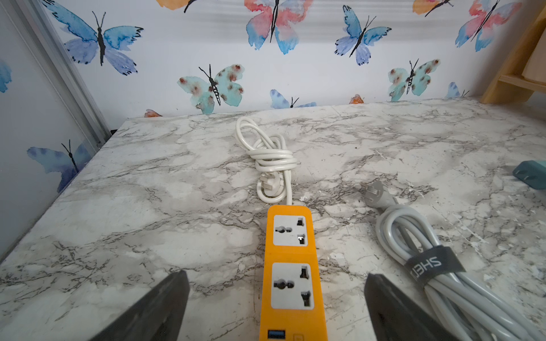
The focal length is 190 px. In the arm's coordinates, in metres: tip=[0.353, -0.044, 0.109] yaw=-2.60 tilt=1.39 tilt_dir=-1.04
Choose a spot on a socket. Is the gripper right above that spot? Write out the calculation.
Socket: at (291, 275)
Spot straight below the gripper: (274, 331)
Error right in the image ≈ 0.014 m
Error up in the image ≈ 0.036 m
Image right, in the arm's axes = (cos(yaw), sin(yaw)) = (cos(-2.60), sin(-2.60)) = (-0.857, -0.516)
Image up, in the arm's axes = (-sin(yaw), cos(yaw)) = (0.516, -0.857)
Move = error right · image right + error up · image up = 0.014 · (-0.857, -0.516) + 0.036 · (0.516, -0.857) = (0.007, -0.038) m
New position = tip + move = (0.353, -0.044) + (0.007, -0.038) = (0.360, -0.082) m
Distance to move = √(0.007² + (-0.038)²) = 0.039 m
Lined up (within 0.02 m)? 0.039 ≥ 0.02, so no
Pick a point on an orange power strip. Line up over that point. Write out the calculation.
Orange power strip: at (293, 304)
Spot straight below the gripper: (274, 331)
Error right in the image ≈ 0.014 m
Error up in the image ≈ 0.016 m
Image right, in the arm's axes = (cos(yaw), sin(yaw)) = (cos(-2.60), sin(-2.60)) = (-0.857, -0.516)
Image up, in the arm's axes = (-sin(yaw), cos(yaw)) = (0.516, -0.857)
Move = error right · image right + error up · image up = 0.014 · (-0.857, -0.516) + 0.016 · (0.516, -0.857) = (-0.004, -0.021) m
New position = tip + move = (0.353, -0.044) + (-0.004, -0.021) = (0.349, -0.065) m
Distance to move = √((-0.004)² + (-0.021)²) = 0.021 m
Lined up before the move (within 0.02 m)? 0.021 ≥ 0.02, so no
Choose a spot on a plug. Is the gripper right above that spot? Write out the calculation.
Plug: at (378, 198)
Spot straight below the gripper: (274, 331)
Error right in the image ≈ 0.134 m
Error up in the image ≈ 0.134 m
Image right, in the arm's axes = (cos(yaw), sin(yaw)) = (cos(-2.60), sin(-2.60)) = (-0.857, -0.516)
Image up, in the arm's axes = (-sin(yaw), cos(yaw)) = (0.516, -0.857)
Move = error right · image right + error up · image up = 0.134 · (-0.857, -0.516) + 0.134 · (0.516, -0.857) = (-0.046, -0.184) m
New position = tip + move = (0.353, -0.044) + (-0.046, -0.184) = (0.307, -0.228) m
Distance to move = √((-0.046)² + (-0.184)²) = 0.190 m
Lined up (within 0.02 m)? 0.190 ≥ 0.02, so no
